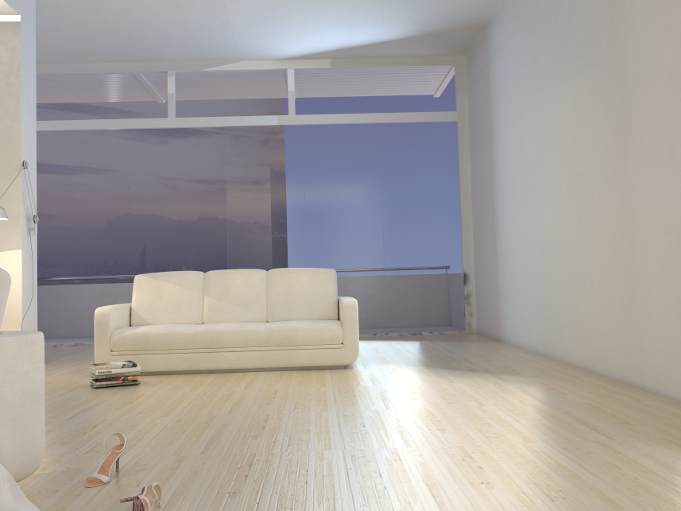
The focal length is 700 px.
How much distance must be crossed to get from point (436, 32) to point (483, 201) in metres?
2.06

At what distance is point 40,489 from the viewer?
2592mm

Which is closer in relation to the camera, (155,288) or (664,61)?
(664,61)

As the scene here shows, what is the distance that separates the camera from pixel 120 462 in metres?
2.95

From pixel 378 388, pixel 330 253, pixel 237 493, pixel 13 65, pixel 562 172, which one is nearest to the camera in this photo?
pixel 237 493

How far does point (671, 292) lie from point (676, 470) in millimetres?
1650

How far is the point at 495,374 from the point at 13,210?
14.5 ft

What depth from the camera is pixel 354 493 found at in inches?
96.1

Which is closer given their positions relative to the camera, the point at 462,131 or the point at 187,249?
the point at 462,131

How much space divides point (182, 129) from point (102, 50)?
6.21m

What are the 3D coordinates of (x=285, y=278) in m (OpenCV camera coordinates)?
(-0.50, 0.21, 6.45)

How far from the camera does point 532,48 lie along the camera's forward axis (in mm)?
6369

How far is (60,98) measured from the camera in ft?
33.5

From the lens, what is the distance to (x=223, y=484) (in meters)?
2.60

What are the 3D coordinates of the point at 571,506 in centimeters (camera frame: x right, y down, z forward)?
(73, 79, 225)

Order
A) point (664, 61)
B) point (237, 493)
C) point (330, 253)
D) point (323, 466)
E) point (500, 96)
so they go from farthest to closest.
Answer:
point (330, 253) > point (500, 96) > point (664, 61) > point (323, 466) > point (237, 493)

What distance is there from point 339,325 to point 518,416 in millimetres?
2350

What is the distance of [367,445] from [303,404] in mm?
1143

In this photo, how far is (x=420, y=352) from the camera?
6.93 meters

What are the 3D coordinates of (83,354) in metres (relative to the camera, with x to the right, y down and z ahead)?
(-2.83, 1.08, 7.76)

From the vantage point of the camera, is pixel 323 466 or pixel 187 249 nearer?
pixel 323 466

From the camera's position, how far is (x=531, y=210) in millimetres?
6557

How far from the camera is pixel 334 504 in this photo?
2338 mm
